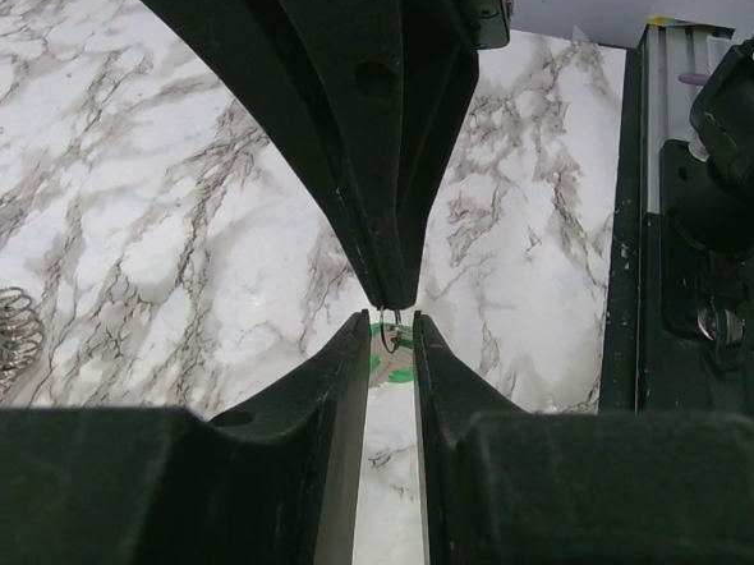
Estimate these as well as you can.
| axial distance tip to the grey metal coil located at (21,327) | 10 cm |
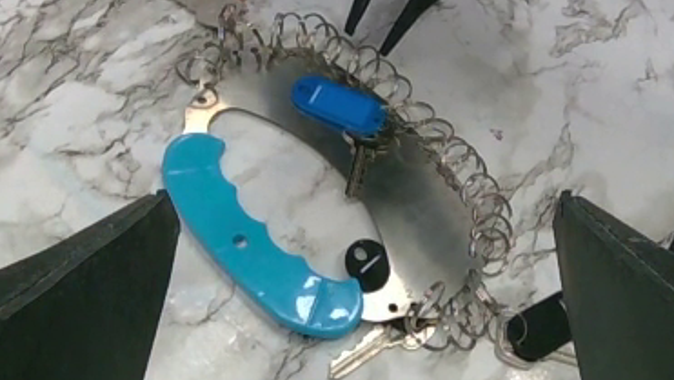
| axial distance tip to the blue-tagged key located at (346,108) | 15 cm |
